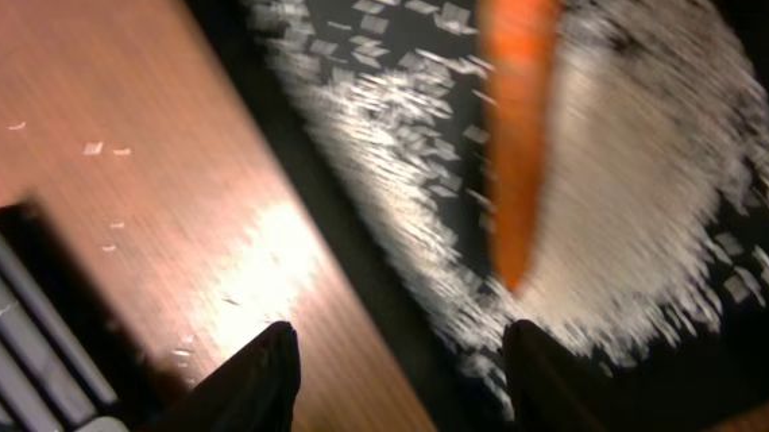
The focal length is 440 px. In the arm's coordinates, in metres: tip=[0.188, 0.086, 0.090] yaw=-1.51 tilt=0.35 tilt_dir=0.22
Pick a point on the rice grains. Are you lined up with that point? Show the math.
Rice grains: at (637, 177)
Spot straight below the gripper: (408, 240)
Gap right in the image: about 0.095 m
Gap up in the image: about 0.030 m
Image right, in the arm's axes = (cos(yaw), sin(yaw)) = (cos(-1.51), sin(-1.51)) = (0.061, -0.998)
Image up, in the arm's axes = (-sin(yaw), cos(yaw)) = (0.998, 0.061)
Move = gap right * image right + gap up * image up = 0.095 * (0.061, -0.998) + 0.030 * (0.998, 0.061) = (0.036, -0.093) m
New position = tip + move = (0.188, 0.086) + (0.036, -0.093) = (0.224, -0.007) m
Distance to move = sqrt(0.036^2 + (-0.093)^2) = 0.100 m
Lined up (within 0.02 m)? 0.100 >= 0.02, so no
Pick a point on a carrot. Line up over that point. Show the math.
Carrot: at (522, 107)
Spot straight below the gripper: (408, 240)
Gap right in the image: about 0.048 m
Gap up in the image: about 0.058 m
Image right, in the arm's axes = (cos(yaw), sin(yaw)) = (cos(-1.51), sin(-1.51)) = (0.061, -0.998)
Image up, in the arm's axes = (-sin(yaw), cos(yaw)) = (0.998, 0.061)
Move = gap right * image right + gap up * image up = 0.048 * (0.061, -0.998) + 0.058 * (0.998, 0.061) = (0.061, -0.044) m
New position = tip + move = (0.188, 0.086) + (0.061, -0.044) = (0.249, 0.042) m
Distance to move = sqrt(0.061^2 + (-0.044)^2) = 0.075 m
Lined up before the move (within 0.02 m)? 0.075 >= 0.02, so no
